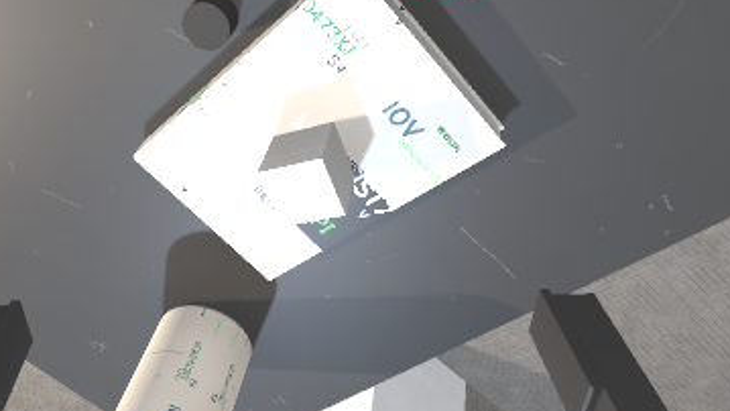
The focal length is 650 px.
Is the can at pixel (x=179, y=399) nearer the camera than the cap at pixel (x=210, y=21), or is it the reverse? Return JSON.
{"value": "cap"}
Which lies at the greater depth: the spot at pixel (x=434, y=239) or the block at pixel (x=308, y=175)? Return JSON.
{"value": "spot at pixel (x=434, y=239)"}
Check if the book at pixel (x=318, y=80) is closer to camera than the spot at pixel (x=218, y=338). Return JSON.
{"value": true}
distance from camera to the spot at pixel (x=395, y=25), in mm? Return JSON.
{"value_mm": 302}
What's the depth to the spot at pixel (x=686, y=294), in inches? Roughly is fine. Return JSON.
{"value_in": 64}
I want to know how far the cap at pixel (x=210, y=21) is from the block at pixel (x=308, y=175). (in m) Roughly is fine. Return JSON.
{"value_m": 0.09}
